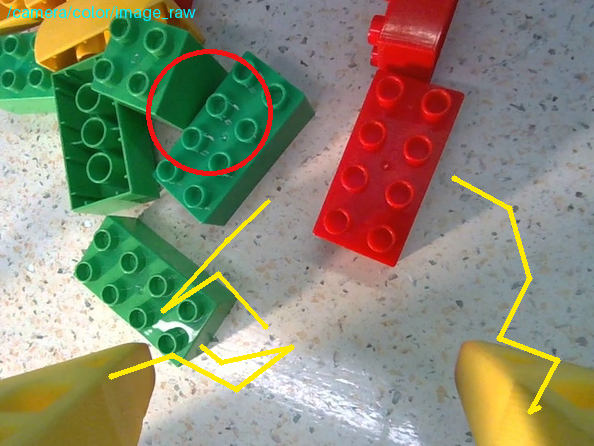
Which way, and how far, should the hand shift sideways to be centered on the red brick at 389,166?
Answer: 2.9 cm right
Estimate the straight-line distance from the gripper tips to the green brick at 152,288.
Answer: 7.8 cm
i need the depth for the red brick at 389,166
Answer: 12.4 cm
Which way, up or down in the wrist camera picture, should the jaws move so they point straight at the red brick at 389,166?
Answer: Up
